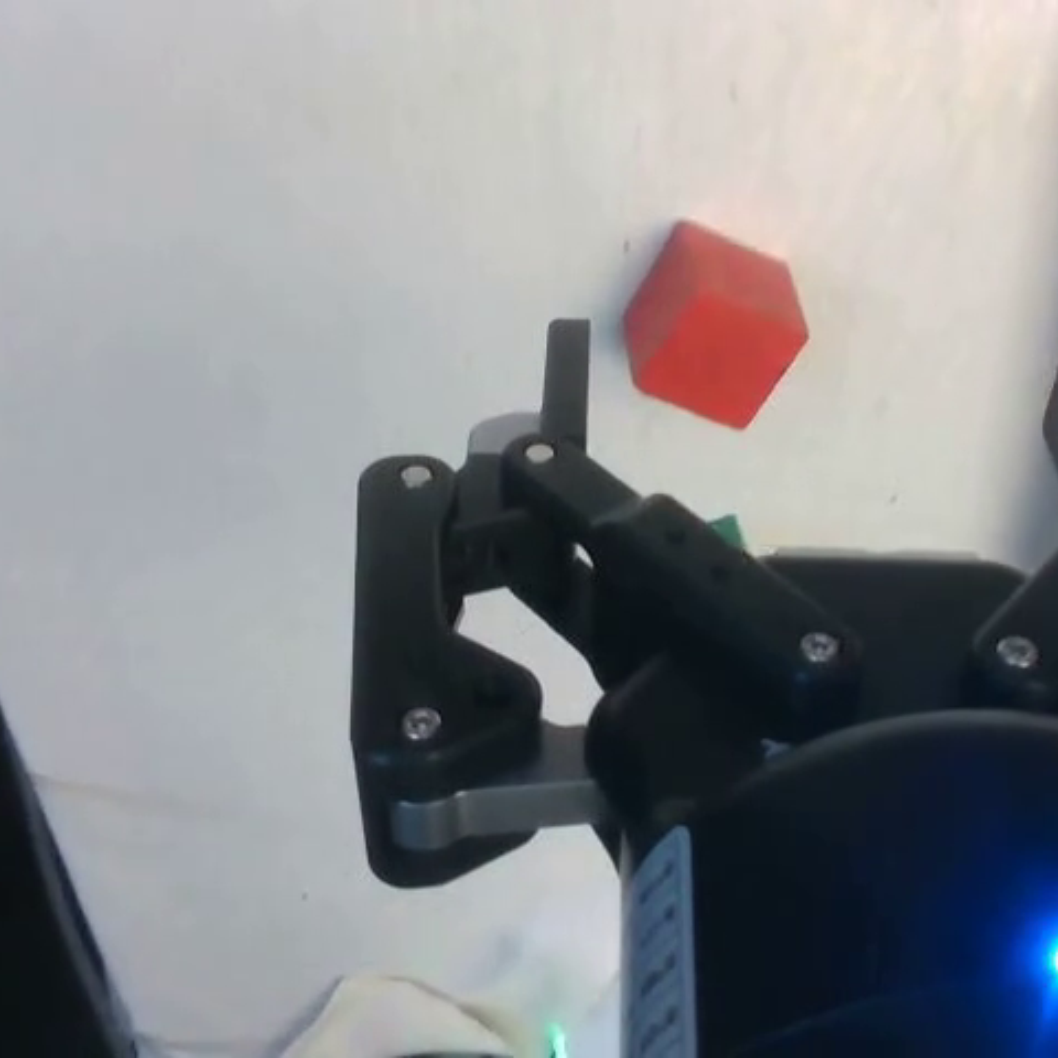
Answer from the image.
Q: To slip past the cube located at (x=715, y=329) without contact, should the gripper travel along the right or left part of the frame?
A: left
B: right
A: A
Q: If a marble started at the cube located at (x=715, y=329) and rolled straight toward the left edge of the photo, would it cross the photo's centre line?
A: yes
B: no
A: A
